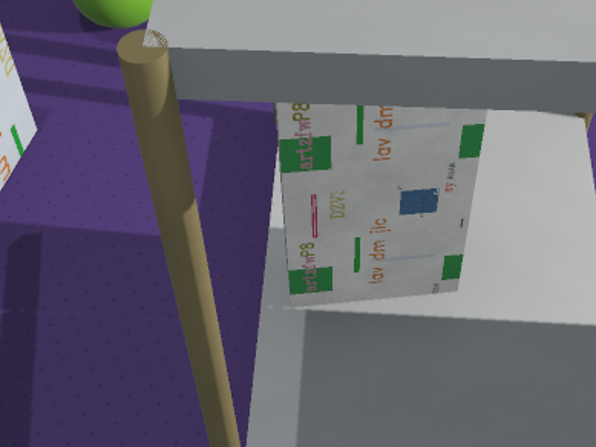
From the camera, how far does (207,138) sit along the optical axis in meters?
0.650

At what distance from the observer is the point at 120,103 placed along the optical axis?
2.202 ft

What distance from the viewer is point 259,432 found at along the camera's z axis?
1.654ft

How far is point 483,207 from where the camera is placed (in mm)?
586

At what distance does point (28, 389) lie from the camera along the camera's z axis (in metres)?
0.544

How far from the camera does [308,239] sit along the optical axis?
500 mm

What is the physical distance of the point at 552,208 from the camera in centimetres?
58.3

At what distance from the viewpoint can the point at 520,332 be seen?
53.3cm

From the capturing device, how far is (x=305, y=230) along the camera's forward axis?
49.4 centimetres
